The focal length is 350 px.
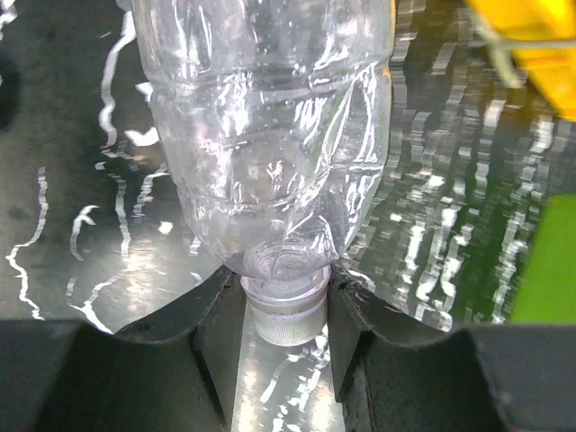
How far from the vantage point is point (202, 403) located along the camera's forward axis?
0.07 meters

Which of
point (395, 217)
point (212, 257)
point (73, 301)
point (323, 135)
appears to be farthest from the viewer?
point (395, 217)

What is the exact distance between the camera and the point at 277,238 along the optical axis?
0.10m

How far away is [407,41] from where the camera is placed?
0.821 ft

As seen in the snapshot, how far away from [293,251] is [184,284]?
0.391 ft

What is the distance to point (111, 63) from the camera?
15.5 centimetres

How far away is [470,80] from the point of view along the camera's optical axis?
30.3 centimetres

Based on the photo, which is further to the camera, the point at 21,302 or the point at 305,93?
the point at 21,302

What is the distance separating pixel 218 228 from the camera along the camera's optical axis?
102 millimetres

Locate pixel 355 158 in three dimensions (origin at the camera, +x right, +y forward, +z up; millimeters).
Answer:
(18, 98, 17)

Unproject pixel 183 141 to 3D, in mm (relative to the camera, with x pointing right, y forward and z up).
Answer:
(-28, 93, 21)

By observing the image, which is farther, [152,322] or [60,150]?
[60,150]

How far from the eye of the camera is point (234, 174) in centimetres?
9.3

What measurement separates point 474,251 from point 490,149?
0.365ft

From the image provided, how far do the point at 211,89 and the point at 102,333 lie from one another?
63mm

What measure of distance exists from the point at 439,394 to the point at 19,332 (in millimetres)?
47

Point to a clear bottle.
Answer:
(270, 135)

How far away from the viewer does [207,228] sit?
0.10m
